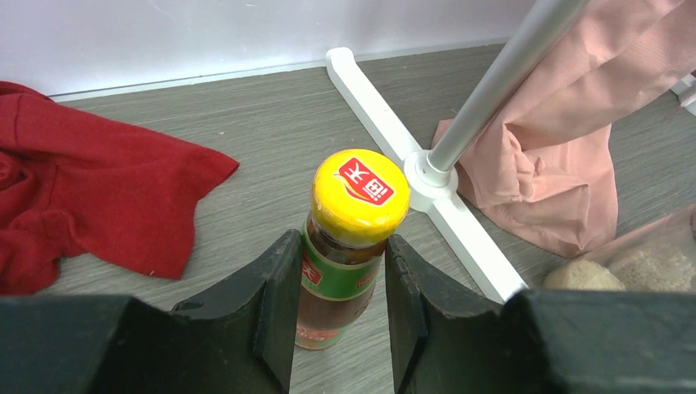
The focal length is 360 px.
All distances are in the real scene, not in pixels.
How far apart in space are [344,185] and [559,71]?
0.571 ft

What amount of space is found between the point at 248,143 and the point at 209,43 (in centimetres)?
11.8

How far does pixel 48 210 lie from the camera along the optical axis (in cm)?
25.4

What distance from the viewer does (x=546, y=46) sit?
0.681 feet

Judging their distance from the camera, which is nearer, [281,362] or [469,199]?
[281,362]

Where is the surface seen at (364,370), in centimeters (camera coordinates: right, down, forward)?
(1.3, 12.8, 26.3)

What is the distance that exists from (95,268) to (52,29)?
0.678ft

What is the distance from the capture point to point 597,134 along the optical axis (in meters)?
0.416

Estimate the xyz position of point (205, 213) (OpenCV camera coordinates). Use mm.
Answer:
(-121, 12, 301)

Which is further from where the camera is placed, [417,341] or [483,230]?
[483,230]

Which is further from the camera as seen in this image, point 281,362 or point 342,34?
point 342,34

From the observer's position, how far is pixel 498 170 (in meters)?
0.262

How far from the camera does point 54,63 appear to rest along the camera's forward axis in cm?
31.8

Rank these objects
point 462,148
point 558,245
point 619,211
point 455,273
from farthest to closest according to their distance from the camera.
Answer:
point 619,211, point 558,245, point 455,273, point 462,148

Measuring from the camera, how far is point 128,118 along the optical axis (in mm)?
331

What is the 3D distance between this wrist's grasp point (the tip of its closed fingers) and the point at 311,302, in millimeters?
32

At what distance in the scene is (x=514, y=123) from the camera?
24.9 cm

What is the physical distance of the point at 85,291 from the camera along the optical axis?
9.96 inches

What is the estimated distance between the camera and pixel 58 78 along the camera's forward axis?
0.330 metres

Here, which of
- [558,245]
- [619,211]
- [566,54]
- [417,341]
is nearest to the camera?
[417,341]

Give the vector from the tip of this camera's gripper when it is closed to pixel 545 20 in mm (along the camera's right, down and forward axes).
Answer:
(113, -118, 48)

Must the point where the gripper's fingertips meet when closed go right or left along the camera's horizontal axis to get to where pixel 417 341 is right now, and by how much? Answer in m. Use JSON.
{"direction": "right", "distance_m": 0.017}

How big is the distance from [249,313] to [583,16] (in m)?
0.232

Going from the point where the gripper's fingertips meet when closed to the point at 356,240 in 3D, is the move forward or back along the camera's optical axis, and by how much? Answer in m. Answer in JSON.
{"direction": "back", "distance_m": 0.038}

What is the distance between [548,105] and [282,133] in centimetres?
23.5

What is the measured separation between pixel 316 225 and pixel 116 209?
22.1 centimetres

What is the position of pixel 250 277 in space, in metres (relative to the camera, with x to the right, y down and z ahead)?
(-0.026, 0.021, 0.096)
